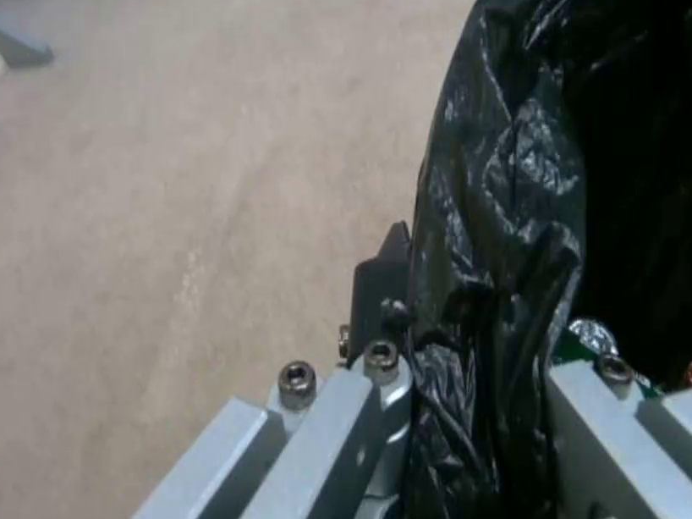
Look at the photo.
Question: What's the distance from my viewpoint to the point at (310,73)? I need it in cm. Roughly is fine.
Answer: 86

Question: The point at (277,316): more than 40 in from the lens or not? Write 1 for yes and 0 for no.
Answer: 0

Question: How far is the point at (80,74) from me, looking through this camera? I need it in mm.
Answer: 1090

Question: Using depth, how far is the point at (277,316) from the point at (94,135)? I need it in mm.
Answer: 631

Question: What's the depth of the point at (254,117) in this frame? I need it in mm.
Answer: 819

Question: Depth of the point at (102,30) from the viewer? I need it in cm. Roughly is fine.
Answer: 121

